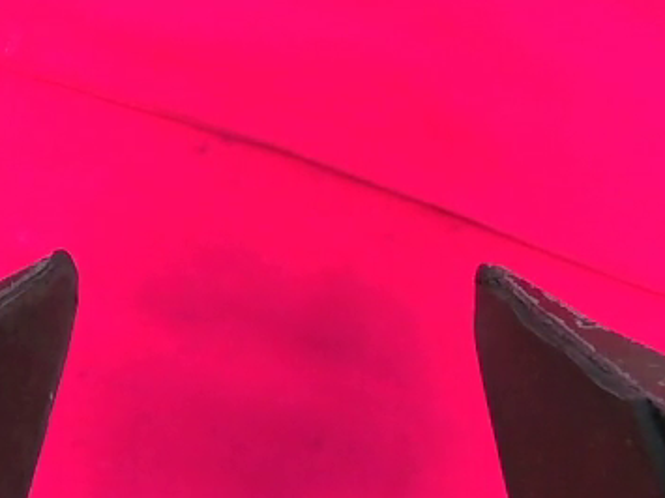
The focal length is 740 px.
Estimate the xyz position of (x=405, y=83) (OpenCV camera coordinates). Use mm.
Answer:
(27, -62, 270)

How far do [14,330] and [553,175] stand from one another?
0.724 feet

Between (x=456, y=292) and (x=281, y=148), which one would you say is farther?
(x=456, y=292)

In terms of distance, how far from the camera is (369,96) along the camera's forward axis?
268 mm

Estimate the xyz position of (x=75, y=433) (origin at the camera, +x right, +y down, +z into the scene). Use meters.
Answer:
(-0.088, 0.063, 0.253)

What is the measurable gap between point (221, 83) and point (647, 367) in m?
0.19

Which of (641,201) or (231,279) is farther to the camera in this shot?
(641,201)

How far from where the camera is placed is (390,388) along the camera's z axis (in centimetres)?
28.1

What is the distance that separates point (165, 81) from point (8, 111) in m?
0.05

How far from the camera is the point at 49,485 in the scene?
0.25 m

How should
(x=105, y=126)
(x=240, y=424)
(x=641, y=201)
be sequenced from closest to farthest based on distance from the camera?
(x=105, y=126) < (x=240, y=424) < (x=641, y=201)

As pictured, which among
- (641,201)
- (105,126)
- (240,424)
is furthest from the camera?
(641,201)

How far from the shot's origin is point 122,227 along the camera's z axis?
0.25 meters

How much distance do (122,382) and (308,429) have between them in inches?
2.74

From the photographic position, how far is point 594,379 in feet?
0.30

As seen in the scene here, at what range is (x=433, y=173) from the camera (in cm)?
27.6

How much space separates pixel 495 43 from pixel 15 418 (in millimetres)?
220

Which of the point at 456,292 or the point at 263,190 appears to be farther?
the point at 456,292

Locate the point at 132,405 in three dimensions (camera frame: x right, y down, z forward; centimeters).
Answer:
(-7.0, 5.4, 25.8)

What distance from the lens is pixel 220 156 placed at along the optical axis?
0.848ft

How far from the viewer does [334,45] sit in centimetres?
26.3

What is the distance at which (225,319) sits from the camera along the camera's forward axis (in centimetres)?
26.5

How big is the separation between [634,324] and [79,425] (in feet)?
0.71
